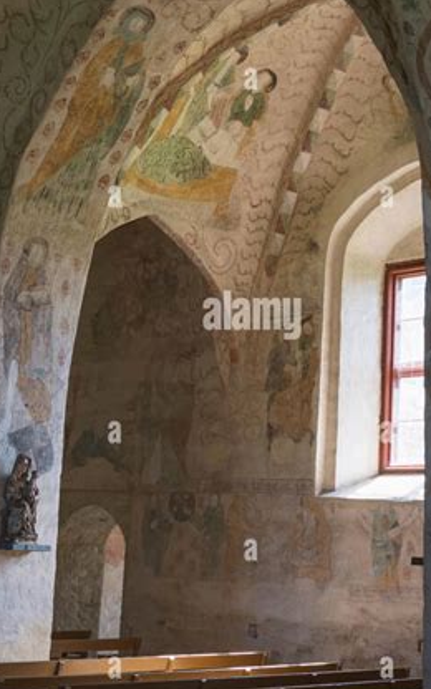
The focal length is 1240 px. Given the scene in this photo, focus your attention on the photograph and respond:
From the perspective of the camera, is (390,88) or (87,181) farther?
(390,88)

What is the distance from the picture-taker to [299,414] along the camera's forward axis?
16.1 meters

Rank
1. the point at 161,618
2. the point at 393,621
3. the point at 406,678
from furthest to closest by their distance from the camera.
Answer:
the point at 161,618, the point at 393,621, the point at 406,678

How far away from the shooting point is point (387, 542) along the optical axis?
1473 centimetres

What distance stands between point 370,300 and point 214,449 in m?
3.06

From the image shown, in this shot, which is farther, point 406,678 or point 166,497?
point 166,497

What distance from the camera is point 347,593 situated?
1510 centimetres

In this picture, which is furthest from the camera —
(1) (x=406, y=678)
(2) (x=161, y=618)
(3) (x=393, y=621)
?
(2) (x=161, y=618)

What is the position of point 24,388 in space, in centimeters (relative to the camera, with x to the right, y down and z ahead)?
(-198, 46, 1295)

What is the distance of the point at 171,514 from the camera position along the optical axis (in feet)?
58.4

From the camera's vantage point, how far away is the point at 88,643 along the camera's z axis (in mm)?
14341

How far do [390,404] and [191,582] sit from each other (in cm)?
382

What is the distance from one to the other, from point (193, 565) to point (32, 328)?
5.61 meters

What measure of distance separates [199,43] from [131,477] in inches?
293

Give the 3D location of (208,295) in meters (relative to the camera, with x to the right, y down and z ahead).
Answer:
(-0.10, -0.69, 17.47)

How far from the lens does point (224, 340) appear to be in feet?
56.5

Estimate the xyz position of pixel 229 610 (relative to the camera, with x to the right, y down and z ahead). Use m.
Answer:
(0.19, 3.56, 16.59)

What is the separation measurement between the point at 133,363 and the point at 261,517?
147 inches

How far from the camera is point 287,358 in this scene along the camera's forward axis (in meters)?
16.4

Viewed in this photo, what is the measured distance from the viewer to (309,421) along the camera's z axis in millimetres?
16009

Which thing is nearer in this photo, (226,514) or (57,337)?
(57,337)

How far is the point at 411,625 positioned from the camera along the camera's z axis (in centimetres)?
1431

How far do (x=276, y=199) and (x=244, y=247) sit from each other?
0.78 m
